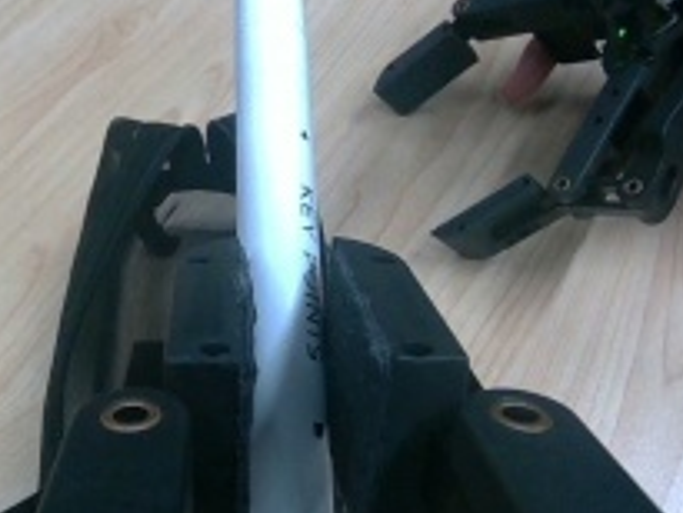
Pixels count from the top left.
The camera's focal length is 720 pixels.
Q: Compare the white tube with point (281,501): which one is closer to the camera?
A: Point (281,501).
